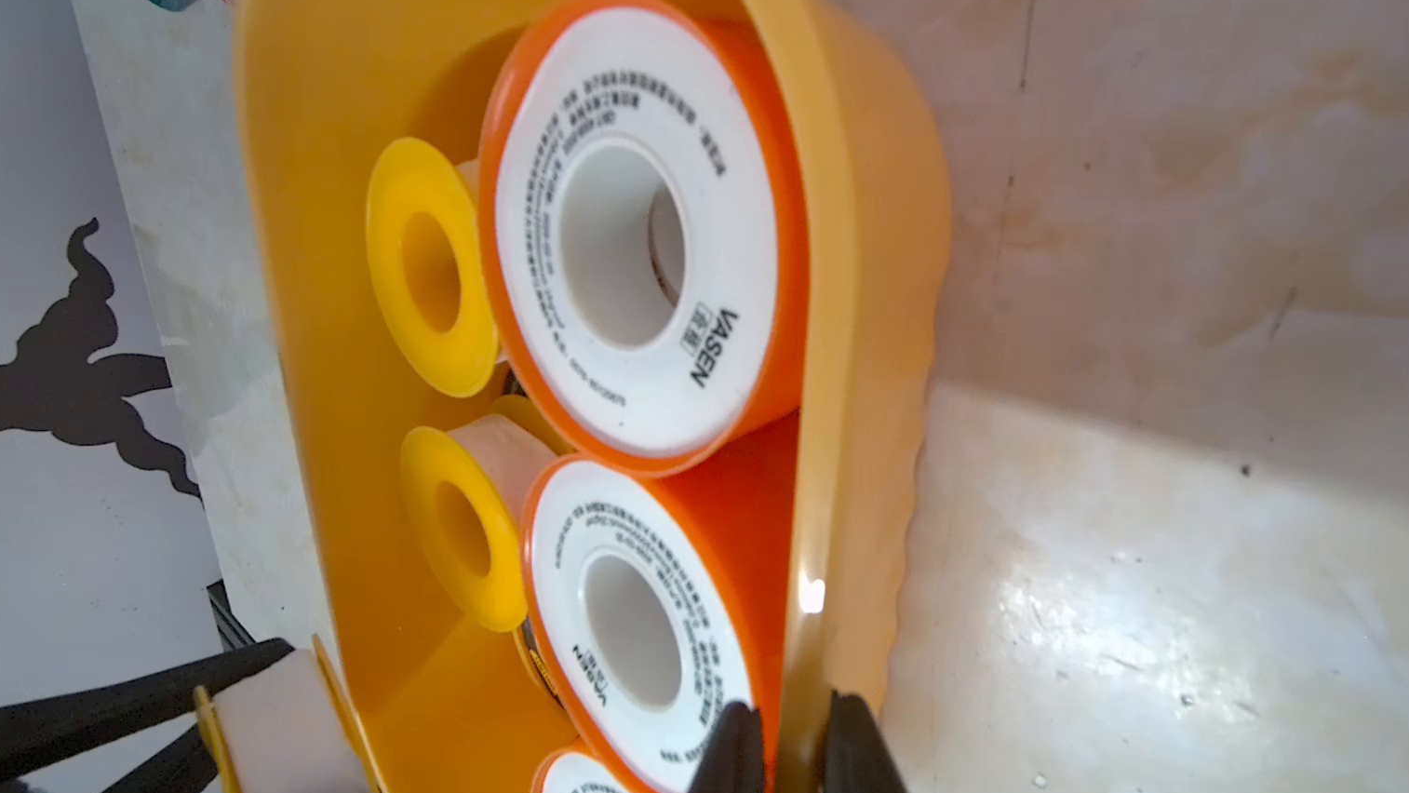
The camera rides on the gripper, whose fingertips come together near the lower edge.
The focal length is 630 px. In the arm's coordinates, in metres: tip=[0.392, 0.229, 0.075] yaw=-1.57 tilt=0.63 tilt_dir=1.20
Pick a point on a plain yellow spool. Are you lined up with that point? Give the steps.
Plain yellow spool: pixel (424, 263)
Where the gripper would land if lowered straight down: (797, 739)
Gap right in the picture ≈ -0.129 m
Gap up in the picture ≈ 0.059 m
Picture right, in the arm's axes = (cos(yaw), sin(yaw)) = (cos(-1.57), sin(-1.57)) = (0.001, -1.000)
Picture up, in the arm's axes = (-sin(yaw), cos(yaw)) = (1.000, 0.001)
Move = gap right * picture right + gap up * picture up = -0.129 * (0.001, -1.000) + 0.059 * (1.000, 0.001) = (0.059, 0.129) m
Target = tip + move = (0.392, 0.229) + (0.059, 0.129) = (0.451, 0.358) m
Length of the move = sqrt(0.059^2 + 0.129^2) = 0.142 m
Lined up (within 0.02 m)? 0.142 >= 0.02, so no
